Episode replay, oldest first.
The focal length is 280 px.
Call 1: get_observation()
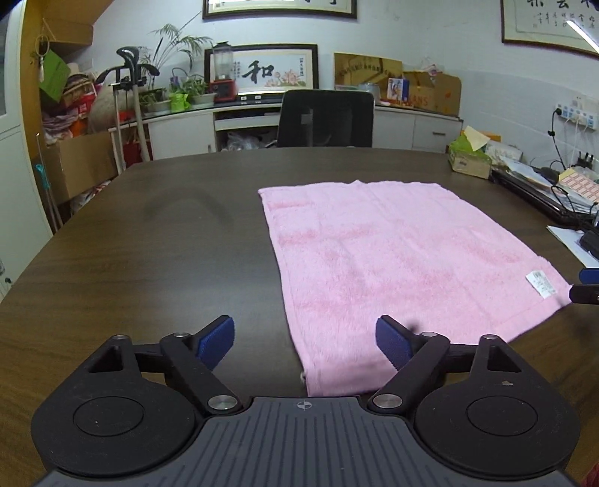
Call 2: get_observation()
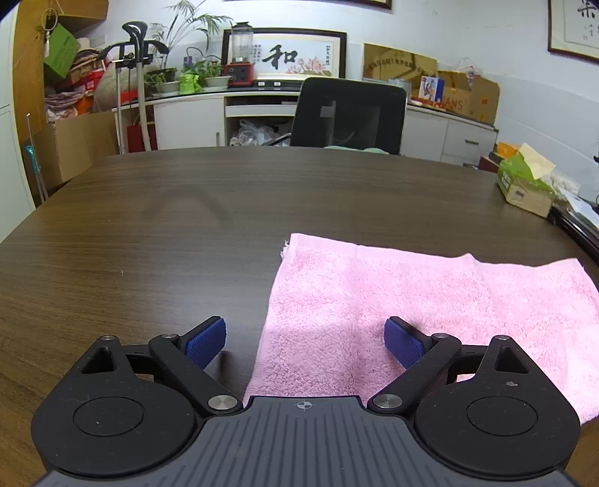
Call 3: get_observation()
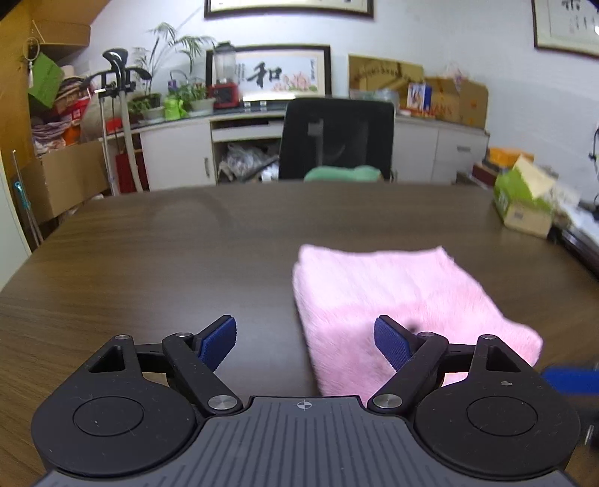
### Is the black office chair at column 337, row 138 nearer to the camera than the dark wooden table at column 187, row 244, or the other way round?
the dark wooden table

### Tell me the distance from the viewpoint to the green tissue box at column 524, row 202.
approximately 338 millimetres

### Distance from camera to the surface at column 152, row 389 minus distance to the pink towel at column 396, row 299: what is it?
approximately -152 millimetres

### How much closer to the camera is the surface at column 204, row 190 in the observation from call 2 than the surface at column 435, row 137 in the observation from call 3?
1019 millimetres

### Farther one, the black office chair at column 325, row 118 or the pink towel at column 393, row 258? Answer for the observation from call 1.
the black office chair

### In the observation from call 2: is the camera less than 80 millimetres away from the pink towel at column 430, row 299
nope

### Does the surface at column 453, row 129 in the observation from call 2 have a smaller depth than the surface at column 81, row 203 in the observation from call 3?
nope

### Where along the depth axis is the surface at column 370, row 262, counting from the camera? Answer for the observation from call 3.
approximately 258 millimetres

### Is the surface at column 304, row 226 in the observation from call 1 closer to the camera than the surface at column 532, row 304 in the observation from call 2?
nope

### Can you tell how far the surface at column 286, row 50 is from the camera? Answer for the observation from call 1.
approximately 1608 millimetres

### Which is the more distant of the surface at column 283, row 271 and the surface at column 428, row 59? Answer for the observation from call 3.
the surface at column 428, row 59

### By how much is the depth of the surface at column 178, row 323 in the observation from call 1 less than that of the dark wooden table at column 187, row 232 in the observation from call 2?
47 millimetres

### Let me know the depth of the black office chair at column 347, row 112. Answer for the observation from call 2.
approximately 954 millimetres

